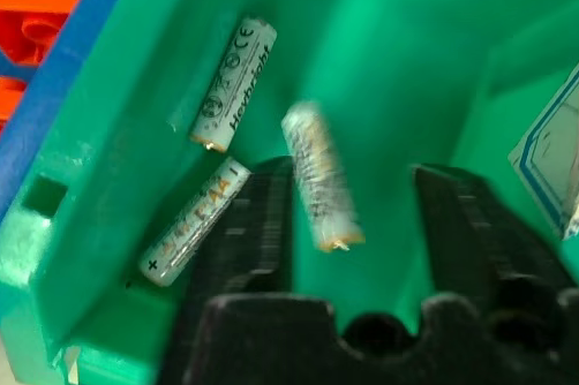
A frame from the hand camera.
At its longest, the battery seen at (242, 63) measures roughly 5 cm.
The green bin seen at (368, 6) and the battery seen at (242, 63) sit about 6 cm from each other.
